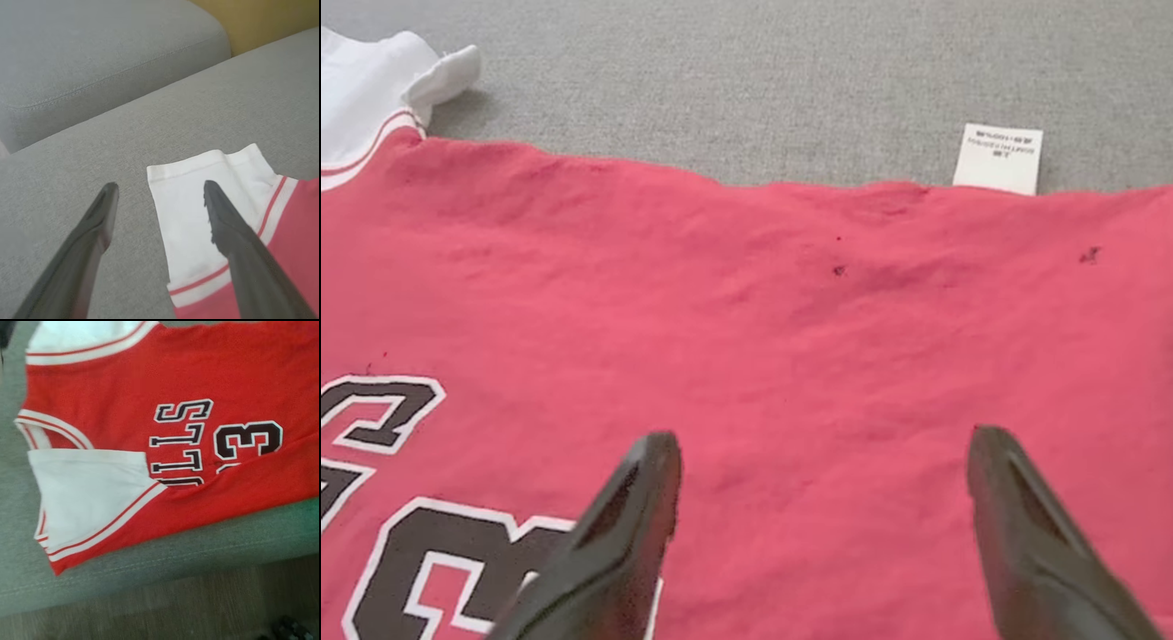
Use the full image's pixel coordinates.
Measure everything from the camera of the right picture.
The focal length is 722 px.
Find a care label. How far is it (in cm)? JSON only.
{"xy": [998, 158], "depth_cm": 23.8}
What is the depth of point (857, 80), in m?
0.274
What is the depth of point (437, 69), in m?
0.279
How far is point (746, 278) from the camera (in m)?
0.204
